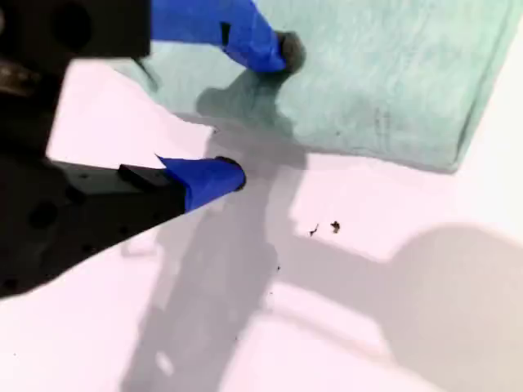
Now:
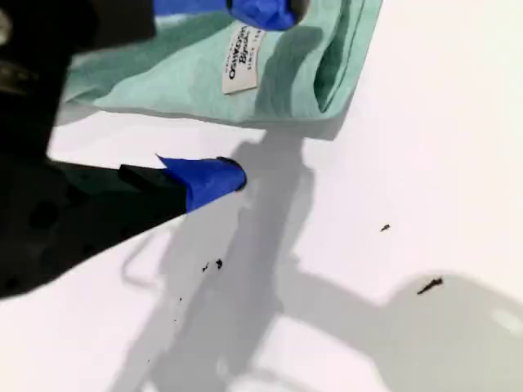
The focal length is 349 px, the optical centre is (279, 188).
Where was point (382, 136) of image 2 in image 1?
out of view
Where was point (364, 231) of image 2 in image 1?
out of view
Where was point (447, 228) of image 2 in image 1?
out of view
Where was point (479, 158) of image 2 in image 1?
out of view
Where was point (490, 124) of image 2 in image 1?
out of view
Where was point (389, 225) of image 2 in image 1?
out of view
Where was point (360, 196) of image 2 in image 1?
out of view
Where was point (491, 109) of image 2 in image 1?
out of view
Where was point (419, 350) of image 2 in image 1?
out of view
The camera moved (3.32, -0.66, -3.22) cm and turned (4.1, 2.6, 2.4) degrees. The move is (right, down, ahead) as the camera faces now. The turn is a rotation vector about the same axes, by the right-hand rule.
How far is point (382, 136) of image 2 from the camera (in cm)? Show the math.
Match in image 1: out of view, so can't triangulate
Depth ≈ 12.1 cm
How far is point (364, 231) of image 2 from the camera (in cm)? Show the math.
Match in image 1: out of view, so can't triangulate
Depth ≈ 12.0 cm
